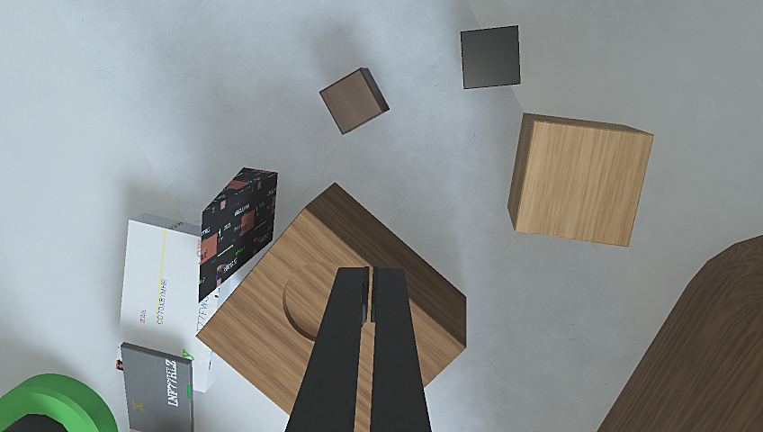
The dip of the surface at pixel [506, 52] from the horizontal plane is 0°.
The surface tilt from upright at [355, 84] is 90°.
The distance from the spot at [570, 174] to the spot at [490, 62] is 7 cm.
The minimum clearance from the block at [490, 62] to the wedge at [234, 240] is 12 cm.
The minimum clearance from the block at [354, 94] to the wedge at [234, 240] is 5 cm.
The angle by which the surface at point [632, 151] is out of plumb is 90°.
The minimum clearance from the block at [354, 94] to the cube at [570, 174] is 8 cm.
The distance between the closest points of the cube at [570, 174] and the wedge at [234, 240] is 14 cm.
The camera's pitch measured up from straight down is 16°.
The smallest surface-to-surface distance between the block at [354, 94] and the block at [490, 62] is 4 cm.
